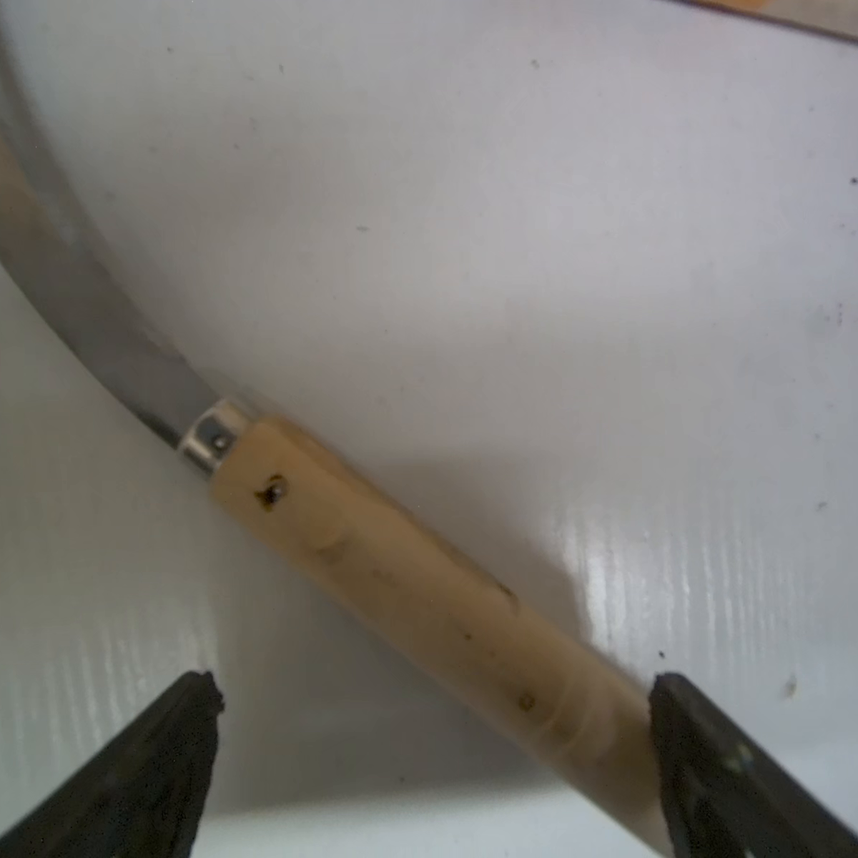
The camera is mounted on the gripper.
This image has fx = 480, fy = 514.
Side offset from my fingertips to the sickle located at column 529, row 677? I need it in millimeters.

18 millimeters to the right

